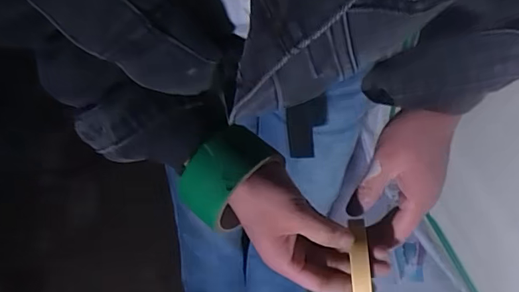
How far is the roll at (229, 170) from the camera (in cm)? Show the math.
Endpoints: (257, 135), (193, 213)
Physical size ≈ 8.5 cm
Apparent size = √((257 - 193)² + (213 - 135)²) = 101 px
Focal length ≈ 470 px
Distance = focal length × physical size / apparent size = 470 × 8.5 / 101 = 39.6 cm
